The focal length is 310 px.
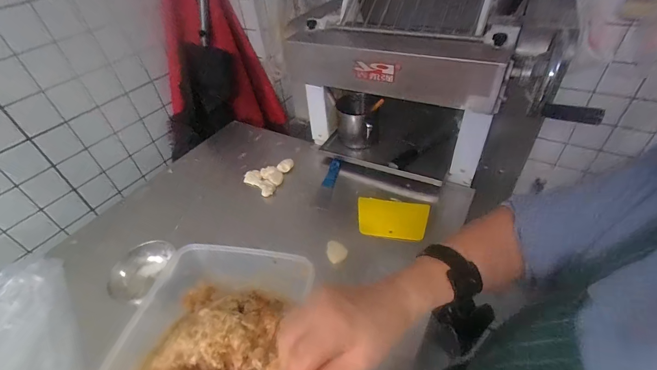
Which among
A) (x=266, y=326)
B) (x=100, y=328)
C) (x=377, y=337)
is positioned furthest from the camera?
(x=100, y=328)

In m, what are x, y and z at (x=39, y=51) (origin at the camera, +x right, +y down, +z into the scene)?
(-0.795, -0.368, 0.854)

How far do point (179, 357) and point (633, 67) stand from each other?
53.41 inches

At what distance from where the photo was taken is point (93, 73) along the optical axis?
3.182ft

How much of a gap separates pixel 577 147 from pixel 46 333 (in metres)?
1.585

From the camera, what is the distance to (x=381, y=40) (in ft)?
2.320

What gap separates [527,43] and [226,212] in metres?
0.817

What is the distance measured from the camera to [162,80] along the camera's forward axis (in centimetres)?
113.8

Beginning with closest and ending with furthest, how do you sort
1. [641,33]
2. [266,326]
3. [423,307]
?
[423,307] → [266,326] → [641,33]

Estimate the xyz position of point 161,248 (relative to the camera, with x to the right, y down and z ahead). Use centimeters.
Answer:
(-34.4, 13.1, 63.9)

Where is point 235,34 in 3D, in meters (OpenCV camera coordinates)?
(-0.339, -0.544, 1.124)

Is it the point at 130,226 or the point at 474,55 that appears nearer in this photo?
the point at 474,55

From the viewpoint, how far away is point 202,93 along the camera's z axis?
113.5 cm

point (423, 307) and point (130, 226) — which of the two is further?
point (130, 226)

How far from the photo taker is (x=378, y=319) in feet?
0.874

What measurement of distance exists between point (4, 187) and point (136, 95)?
457mm

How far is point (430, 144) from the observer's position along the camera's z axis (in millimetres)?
818

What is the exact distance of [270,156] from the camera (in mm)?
934

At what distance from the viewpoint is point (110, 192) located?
1.140 m

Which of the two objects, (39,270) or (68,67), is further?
(68,67)

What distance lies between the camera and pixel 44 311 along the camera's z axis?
534mm

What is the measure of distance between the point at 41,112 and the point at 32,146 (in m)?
0.103

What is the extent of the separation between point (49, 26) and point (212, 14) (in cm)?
44.9
